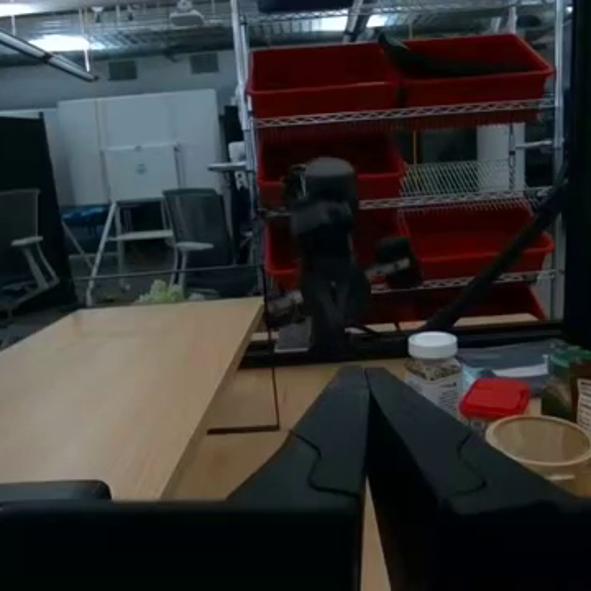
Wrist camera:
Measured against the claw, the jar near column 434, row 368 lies right.
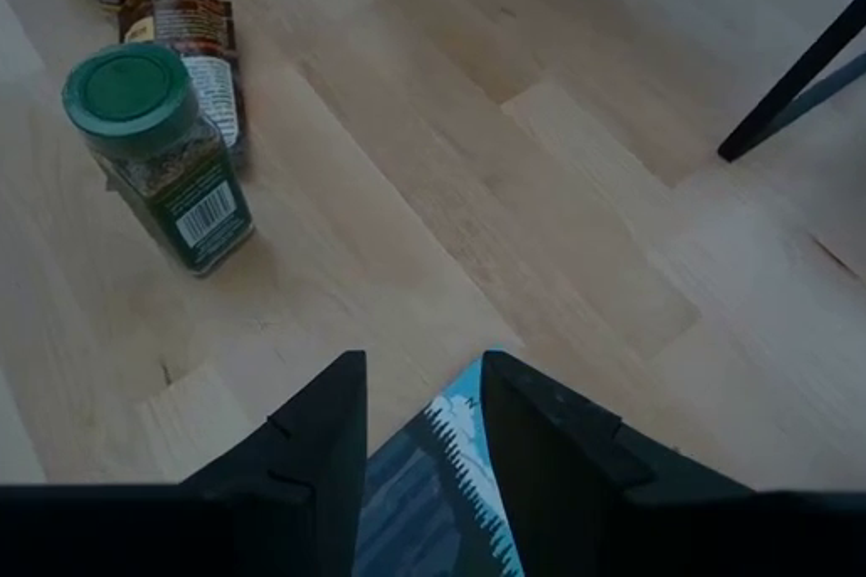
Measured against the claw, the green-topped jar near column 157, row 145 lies left.
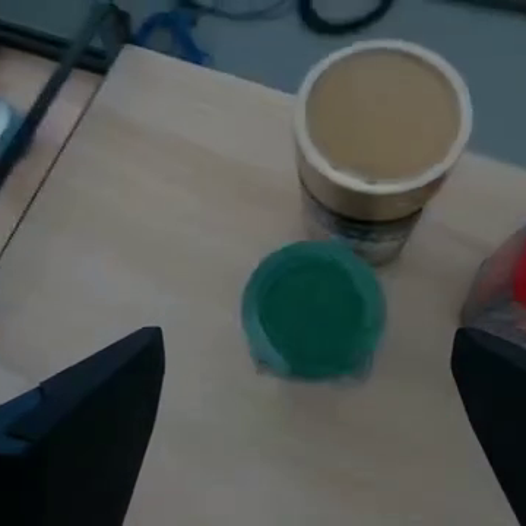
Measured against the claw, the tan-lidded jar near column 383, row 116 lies right.
